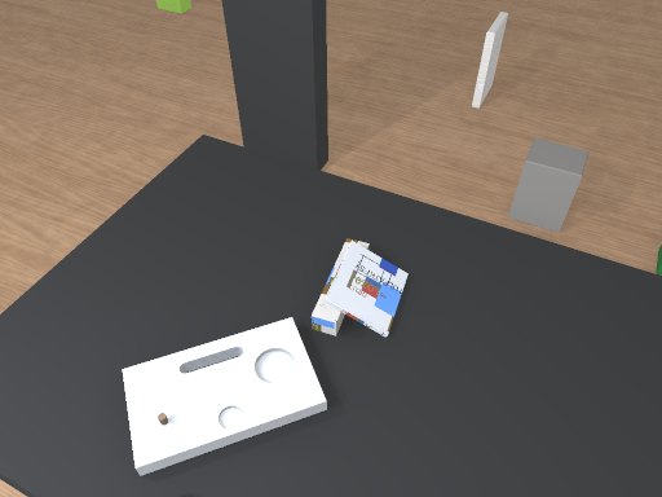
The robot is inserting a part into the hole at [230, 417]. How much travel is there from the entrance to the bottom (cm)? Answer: About 0.4cm
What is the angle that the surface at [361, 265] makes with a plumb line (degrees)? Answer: About 65 deg
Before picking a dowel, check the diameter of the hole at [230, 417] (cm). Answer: About 2.5cm
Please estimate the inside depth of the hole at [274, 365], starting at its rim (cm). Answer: About 0.6cm
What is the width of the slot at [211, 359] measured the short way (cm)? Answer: About 1.4cm
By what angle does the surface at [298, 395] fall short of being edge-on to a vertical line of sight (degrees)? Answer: About 90 deg
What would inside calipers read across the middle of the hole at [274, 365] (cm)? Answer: About 4.4cm
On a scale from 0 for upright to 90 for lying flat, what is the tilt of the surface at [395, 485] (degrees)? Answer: About 90 deg
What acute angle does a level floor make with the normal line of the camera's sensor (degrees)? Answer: About 46 deg
